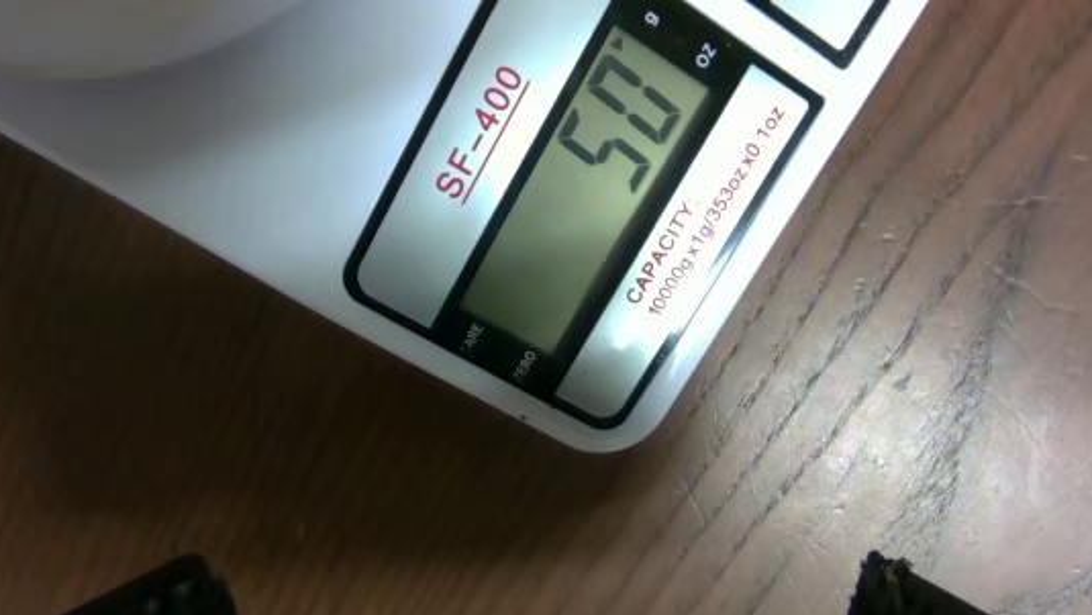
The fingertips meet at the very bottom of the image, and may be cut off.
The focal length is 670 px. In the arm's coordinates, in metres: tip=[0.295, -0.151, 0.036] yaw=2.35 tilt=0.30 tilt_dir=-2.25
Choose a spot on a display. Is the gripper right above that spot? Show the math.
Display: pixel (615, 142)
Going straight down, the gripper lands at: (548, 489)
Offset right in the image ≈ 0.012 m
Offset up in the image ≈ 0.069 m
Image right, in the arm's axes = (cos(yaw), sin(yaw)) = (cos(2.35), sin(2.35)) = (-0.703, 0.711)
Image up, in the arm's axes = (-sin(yaw), cos(yaw)) = (-0.711, -0.703)
Move = offset right · image right + offset up · image up = 0.012 · (-0.703, 0.711) + 0.069 · (-0.711, -0.703) = (-0.057, -0.040) m
Target = tip + move = (0.295, -0.151) + (-0.057, -0.040) = (0.238, -0.191) m
Length of the move = √((-0.057)² + (-0.040)²) = 0.070 m
Lined up (within 0.02 m)? 0.070 ≥ 0.02, so no
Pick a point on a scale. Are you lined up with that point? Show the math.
Scale: pixel (507, 174)
Going straight down, the gripper lands at: (548, 489)
Offset right in the image ≈ -0.007 m
Offset up in the image ≈ 0.063 m
Image right, in the arm's axes = (cos(yaw), sin(yaw)) = (cos(2.35), sin(2.35)) = (-0.703, 0.711)
Image up, in the arm's axes = (-sin(yaw), cos(yaw)) = (-0.711, -0.703)
Move = offset right · image right + offset up · image up = -0.007 · (-0.703, 0.711) + 0.063 · (-0.711, -0.703) = (-0.040, -0.049) m
Target = tip + move = (0.295, -0.151) + (-0.040, -0.049) = (0.255, -0.200) m
Length of the move = √((-0.040)² + (-0.049)²) = 0.063 m
Lined up (within 0.02 m)? 0.063 ≥ 0.02, so no
